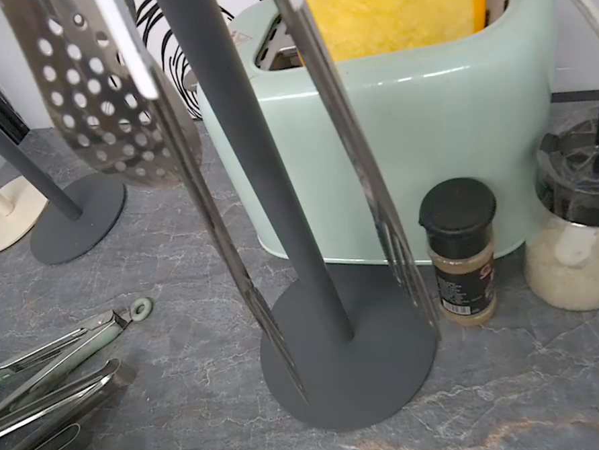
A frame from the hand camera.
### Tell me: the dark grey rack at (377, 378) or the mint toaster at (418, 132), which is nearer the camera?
The mint toaster.

